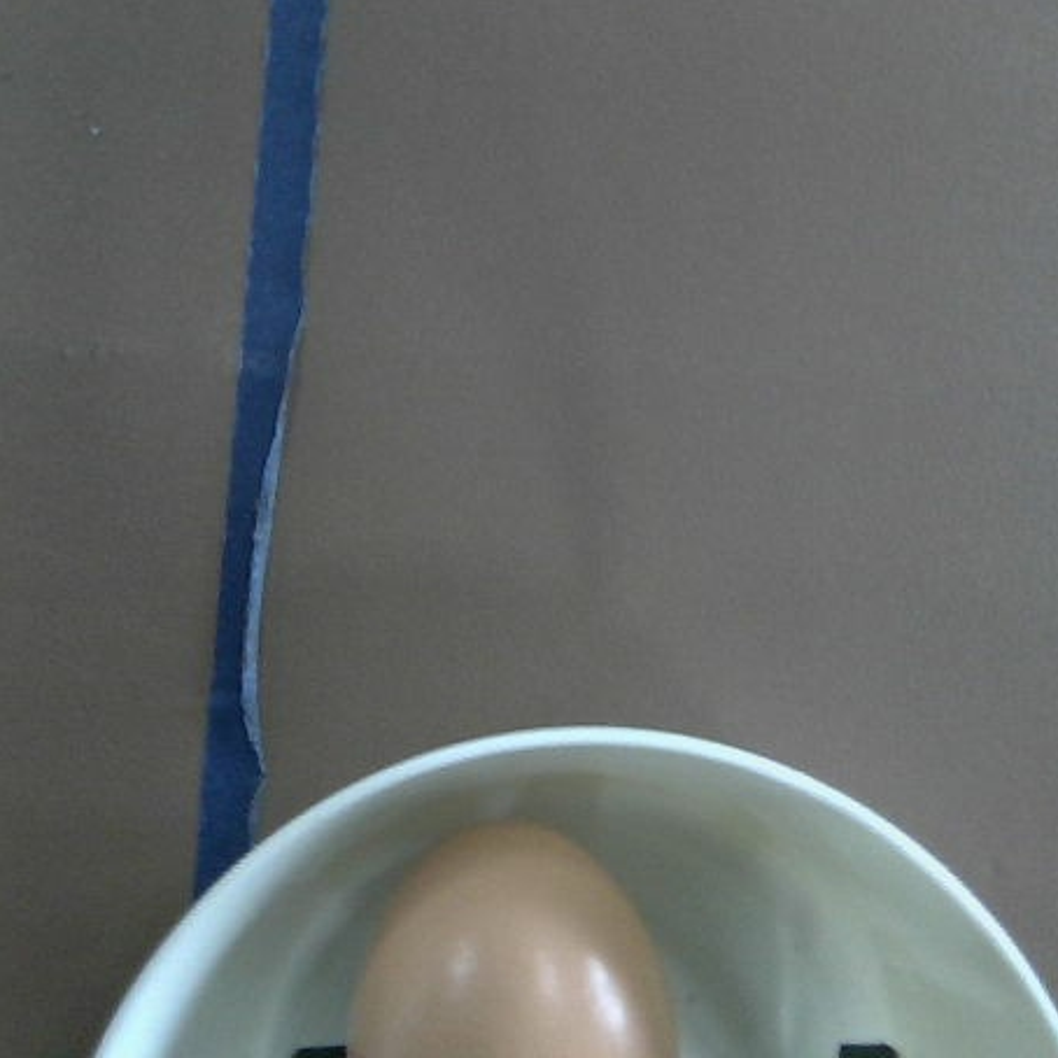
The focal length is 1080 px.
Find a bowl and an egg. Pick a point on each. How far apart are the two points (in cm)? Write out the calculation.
Bowl: pixel (816, 872), depth ≈ 15.3 cm
Egg: pixel (509, 940), depth ≈ 13.7 cm
Gap across the image ≈ 4.3 cm
Depth gap = 15.3 - 13.7 = 1.6 cm
Total distance = sqrt(gap across the image^2 + depth gap^2) = sqrt(4.3^2 + 1.6^2) = 4.6 cm
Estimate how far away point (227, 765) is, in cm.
17.5
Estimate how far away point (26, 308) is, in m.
0.182
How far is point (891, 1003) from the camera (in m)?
0.153
